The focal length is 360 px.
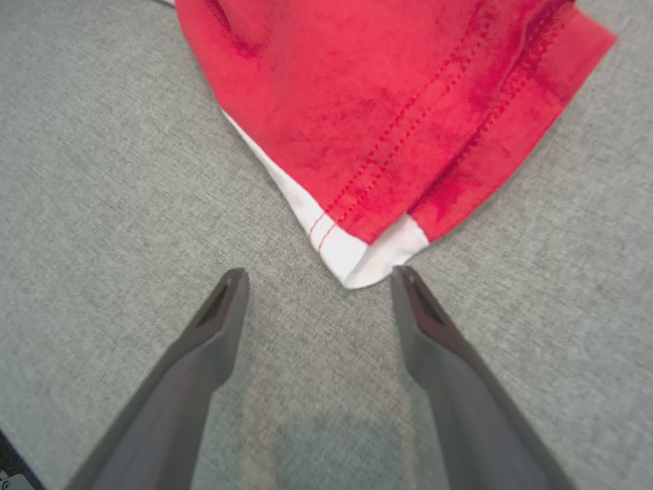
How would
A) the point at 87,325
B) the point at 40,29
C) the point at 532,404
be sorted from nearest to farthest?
the point at 532,404 → the point at 87,325 → the point at 40,29

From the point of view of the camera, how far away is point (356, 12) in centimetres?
9.4

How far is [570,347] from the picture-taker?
3.50 inches

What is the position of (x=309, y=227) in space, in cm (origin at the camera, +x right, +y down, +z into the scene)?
(-0.5, -0.5, 9.9)

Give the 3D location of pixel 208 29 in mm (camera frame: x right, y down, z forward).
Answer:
(-39, -71, 116)

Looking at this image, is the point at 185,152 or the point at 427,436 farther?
the point at 185,152

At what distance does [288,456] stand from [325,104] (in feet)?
0.301

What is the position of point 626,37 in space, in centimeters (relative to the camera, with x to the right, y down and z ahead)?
(10.2, -7.0, 12.3)

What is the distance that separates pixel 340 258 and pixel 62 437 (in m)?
0.099

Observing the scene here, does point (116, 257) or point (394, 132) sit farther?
point (116, 257)

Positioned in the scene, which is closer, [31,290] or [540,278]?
[540,278]

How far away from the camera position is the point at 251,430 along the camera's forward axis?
3.66 inches

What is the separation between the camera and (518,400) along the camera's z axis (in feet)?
0.286

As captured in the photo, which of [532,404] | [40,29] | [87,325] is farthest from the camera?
[40,29]

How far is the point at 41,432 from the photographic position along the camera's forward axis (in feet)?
0.339

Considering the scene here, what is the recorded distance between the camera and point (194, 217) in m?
0.113

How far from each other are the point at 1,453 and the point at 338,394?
325 millimetres

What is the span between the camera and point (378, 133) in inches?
3.67

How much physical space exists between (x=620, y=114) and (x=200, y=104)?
136mm

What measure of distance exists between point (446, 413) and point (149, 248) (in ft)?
0.312

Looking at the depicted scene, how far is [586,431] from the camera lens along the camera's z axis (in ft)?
0.277

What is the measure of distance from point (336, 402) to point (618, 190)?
9.5 centimetres

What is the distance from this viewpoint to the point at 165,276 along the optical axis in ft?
0.355
